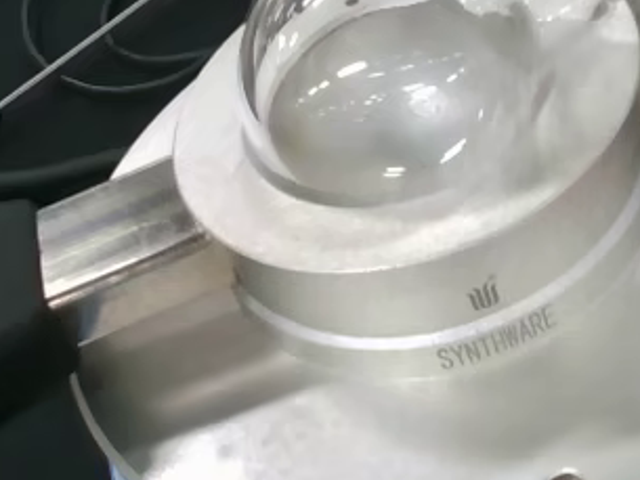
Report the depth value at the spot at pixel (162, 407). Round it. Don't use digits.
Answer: nine inches
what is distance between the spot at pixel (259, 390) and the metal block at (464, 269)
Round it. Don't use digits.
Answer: two inches
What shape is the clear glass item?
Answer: Round and bowl-like
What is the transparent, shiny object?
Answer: It is a rounded piece of glassware, probably a flask.
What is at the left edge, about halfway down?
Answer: It is a black handle or grip attached to a metal bar.
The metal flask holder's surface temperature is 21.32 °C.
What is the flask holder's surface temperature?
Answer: 21.32 °C
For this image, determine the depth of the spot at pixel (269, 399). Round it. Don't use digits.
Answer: nine inches
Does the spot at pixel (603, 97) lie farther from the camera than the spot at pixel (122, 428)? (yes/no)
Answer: no
